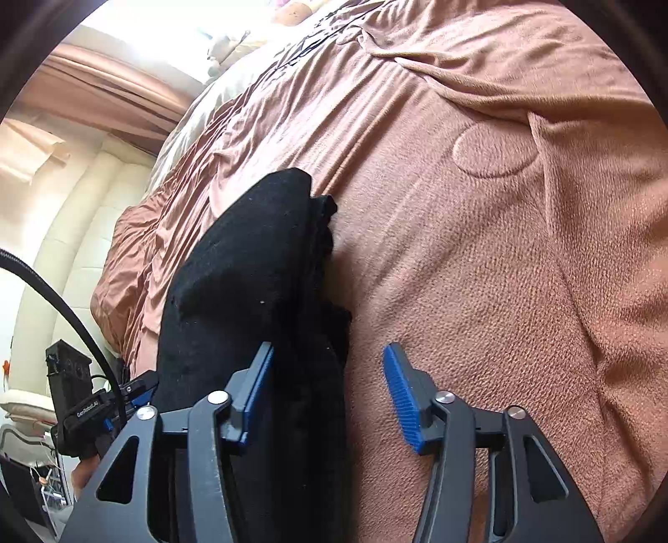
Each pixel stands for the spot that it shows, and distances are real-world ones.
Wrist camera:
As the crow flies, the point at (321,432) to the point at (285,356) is 4 centimeters.
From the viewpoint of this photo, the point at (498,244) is 10 centimeters away.
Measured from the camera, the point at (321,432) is 11 centimeters away.
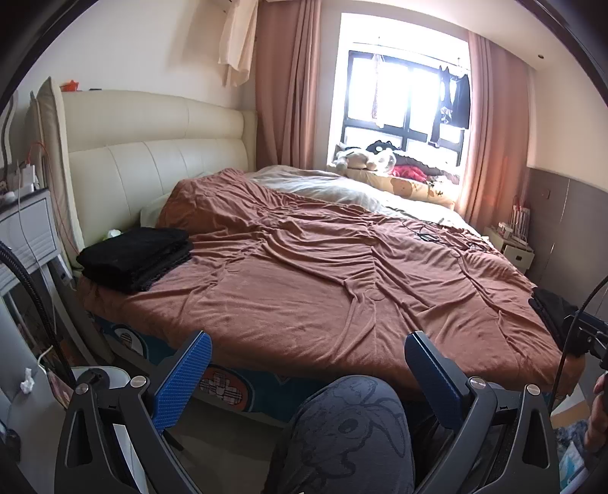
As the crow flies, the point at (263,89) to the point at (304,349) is 184 centimeters.
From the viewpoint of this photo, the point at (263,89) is 143 centimeters away.
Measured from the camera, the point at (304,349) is 38 centimeters away.
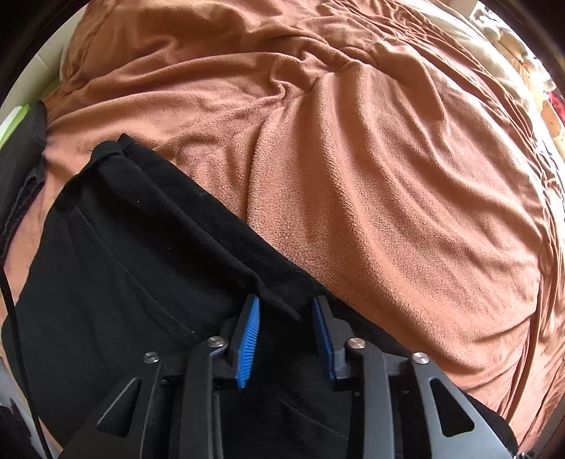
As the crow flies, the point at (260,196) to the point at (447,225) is 15 centimeters.
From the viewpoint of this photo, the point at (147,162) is 11 centimeters away.
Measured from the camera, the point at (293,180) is 13 centimeters away.
